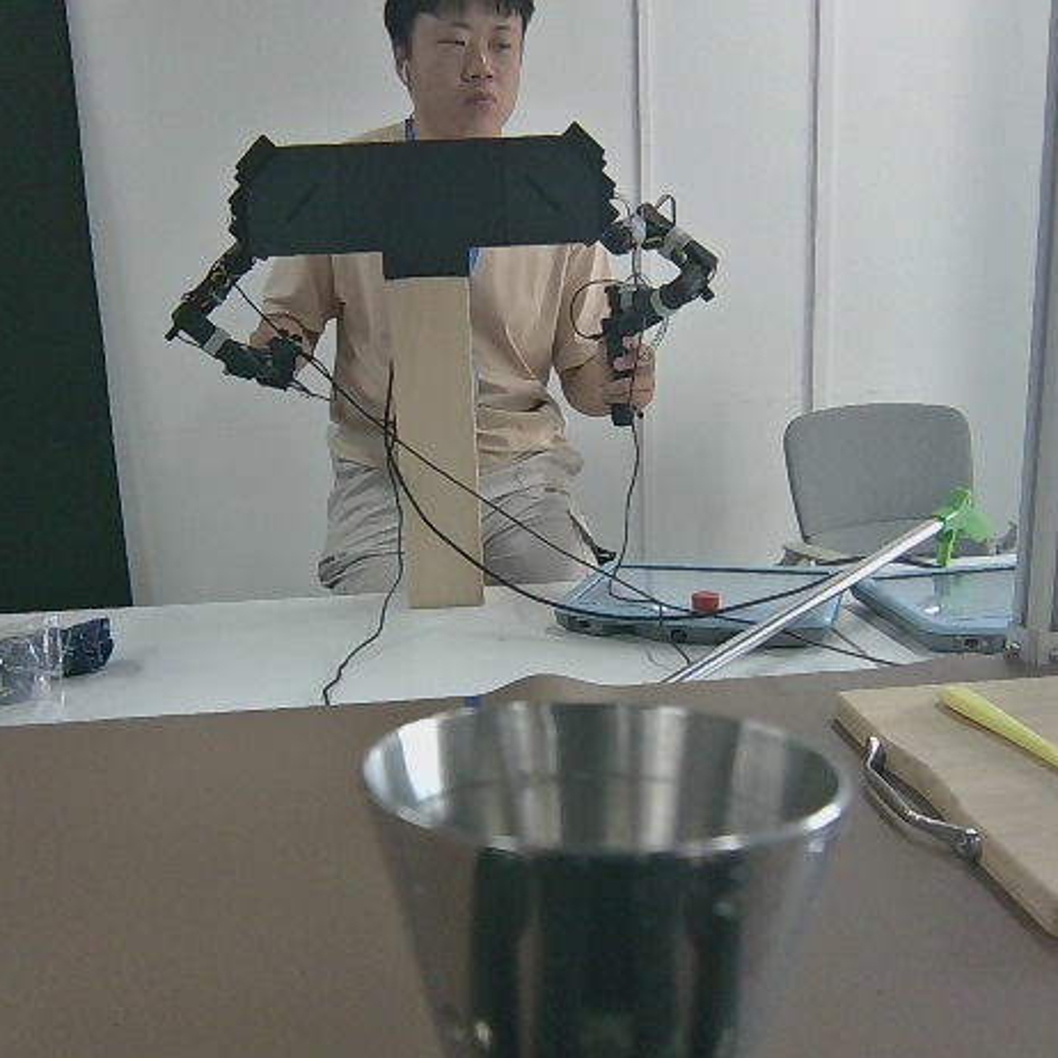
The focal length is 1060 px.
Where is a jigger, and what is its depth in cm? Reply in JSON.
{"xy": [541, 940], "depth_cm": 20.8}
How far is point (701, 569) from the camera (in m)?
1.308
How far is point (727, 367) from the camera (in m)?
2.628
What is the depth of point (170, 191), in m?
2.398
